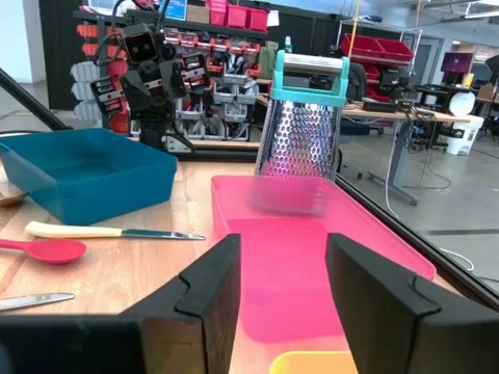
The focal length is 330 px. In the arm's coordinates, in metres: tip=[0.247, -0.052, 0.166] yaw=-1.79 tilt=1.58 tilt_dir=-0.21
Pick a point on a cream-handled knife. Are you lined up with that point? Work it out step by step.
Cream-handled knife: pixel (46, 230)
Going straight down, the gripper lands: below the image
Error right in the image ≈ -0.244 m
Error up in the image ≈ 0.260 m
Image right, in the arm's axes = (cos(yaw), sin(yaw)) = (cos(-1.79), sin(-1.79)) = (-0.217, -0.976)
Image up, in the arm's axes = (-sin(yaw), cos(yaw)) = (0.976, -0.217)
Move = error right × image right + error up × image up = -0.244 × (-0.217, -0.976) + 0.260 × (0.976, -0.217) = (0.307, 0.182) m
Target = tip + move = (0.247, -0.052) + (0.307, 0.182) = (0.554, 0.130) m
Length of the move = √(0.307² + 0.182²) = 0.357 m
Lined up (within 0.02 m)? 0.357 ≥ 0.02, so no
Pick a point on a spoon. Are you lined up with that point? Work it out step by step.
Spoon: pixel (53, 250)
Going straight down, the gripper lands: below the image
Error right in the image ≈ -0.214 m
Error up in the image ≈ 0.222 m
Image right, in the arm's axes = (cos(yaw), sin(yaw)) = (cos(-1.79), sin(-1.79)) = (-0.217, -0.976)
Image up, in the arm's axes = (-sin(yaw), cos(yaw)) = (0.976, -0.217)
Move = error right × image right + error up × image up = -0.214 × (-0.217, -0.976) + 0.222 × (0.976, -0.217) = (0.263, 0.161) m
Target = tip + move = (0.247, -0.052) + (0.263, 0.161) = (0.510, 0.109) m
Length of the move = √(0.263² + 0.161²) = 0.308 m
Lined up (within 0.02 m)? 0.308 ≥ 0.02, so no
